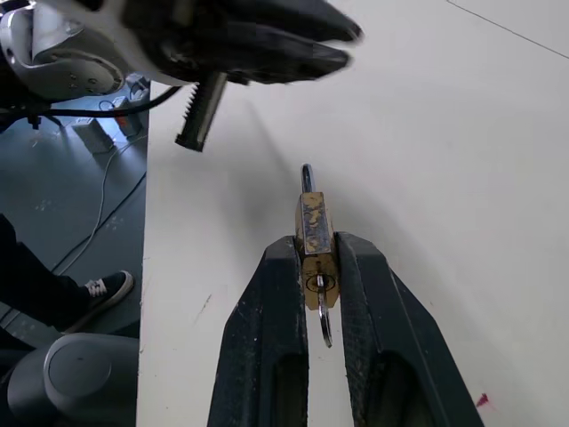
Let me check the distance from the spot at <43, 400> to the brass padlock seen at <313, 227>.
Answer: ~34cm
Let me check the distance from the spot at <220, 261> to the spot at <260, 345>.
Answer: ~18cm
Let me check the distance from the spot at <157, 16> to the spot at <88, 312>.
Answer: ~105cm
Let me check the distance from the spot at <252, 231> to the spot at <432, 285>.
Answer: ~12cm
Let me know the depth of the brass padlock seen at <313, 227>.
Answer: About 10cm from the camera.
